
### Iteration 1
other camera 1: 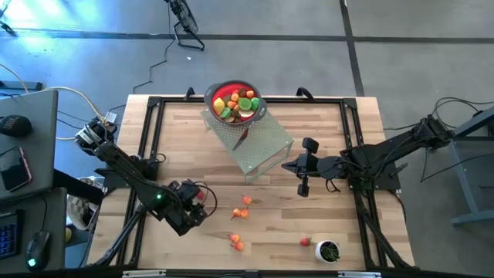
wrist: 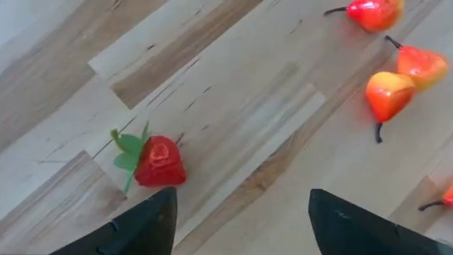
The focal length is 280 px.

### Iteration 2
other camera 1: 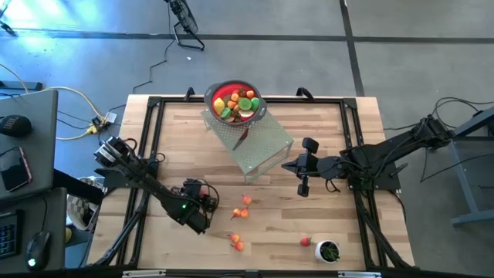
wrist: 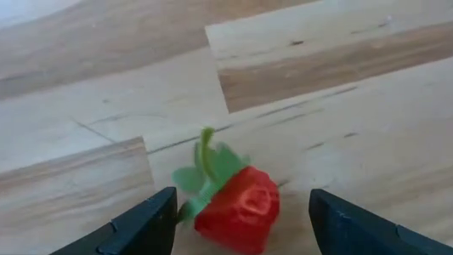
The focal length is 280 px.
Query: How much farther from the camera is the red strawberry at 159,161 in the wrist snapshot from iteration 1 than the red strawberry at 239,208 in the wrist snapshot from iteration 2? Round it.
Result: 7cm
